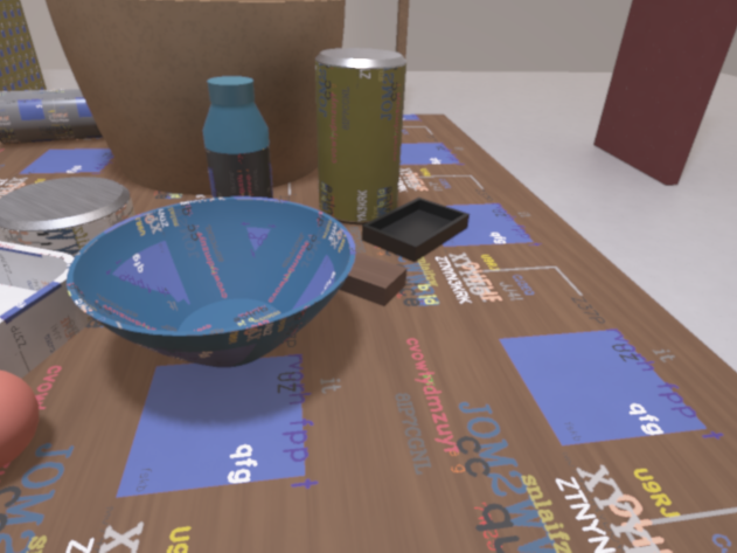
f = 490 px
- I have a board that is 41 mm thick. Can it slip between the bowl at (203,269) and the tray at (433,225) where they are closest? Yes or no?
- yes
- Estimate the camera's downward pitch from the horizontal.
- 32 degrees
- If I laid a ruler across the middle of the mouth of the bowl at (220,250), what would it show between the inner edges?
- 126 mm
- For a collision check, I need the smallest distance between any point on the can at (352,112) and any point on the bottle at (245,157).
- 38 mm
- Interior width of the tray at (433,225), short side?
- 43 mm
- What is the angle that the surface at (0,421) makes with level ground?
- 65 degrees
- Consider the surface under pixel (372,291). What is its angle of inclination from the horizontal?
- 90 degrees
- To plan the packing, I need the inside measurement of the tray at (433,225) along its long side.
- 68 mm
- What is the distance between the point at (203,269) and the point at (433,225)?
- 184 mm
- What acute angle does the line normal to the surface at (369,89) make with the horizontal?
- 0 degrees
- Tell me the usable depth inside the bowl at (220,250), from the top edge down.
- 48 mm
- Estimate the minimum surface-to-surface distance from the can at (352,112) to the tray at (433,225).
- 5 mm
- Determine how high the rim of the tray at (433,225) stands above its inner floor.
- 10 mm
